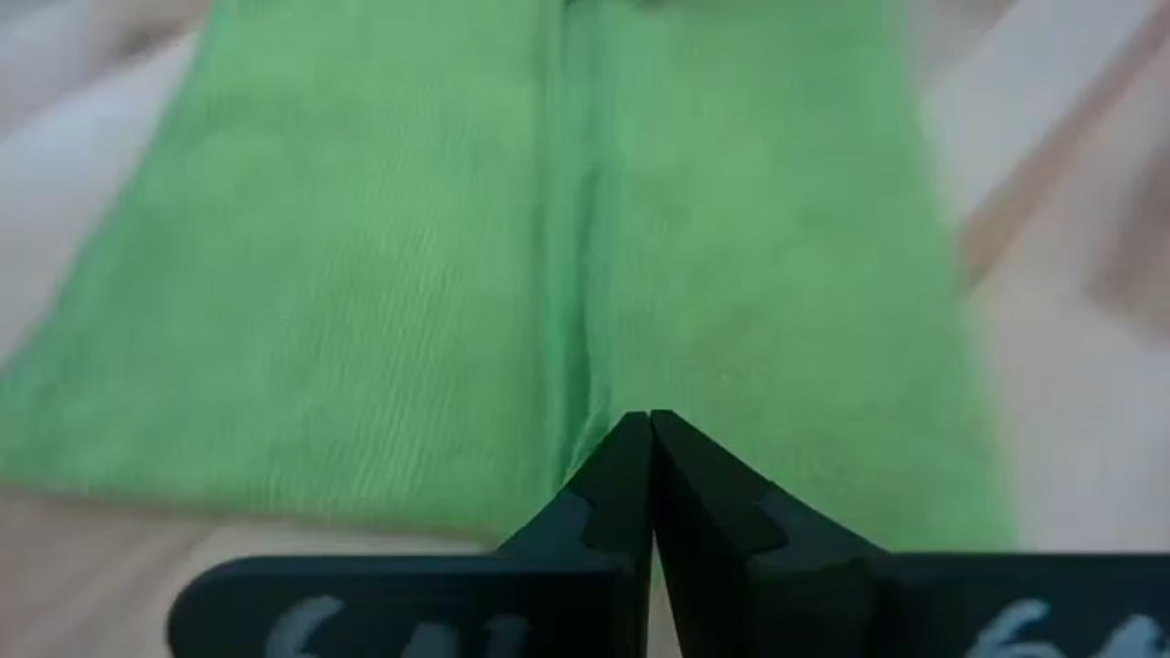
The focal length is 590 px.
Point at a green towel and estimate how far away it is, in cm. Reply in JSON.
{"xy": [501, 220], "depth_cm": 15.8}
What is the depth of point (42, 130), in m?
0.168
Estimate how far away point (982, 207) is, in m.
0.163
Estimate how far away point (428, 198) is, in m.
0.160
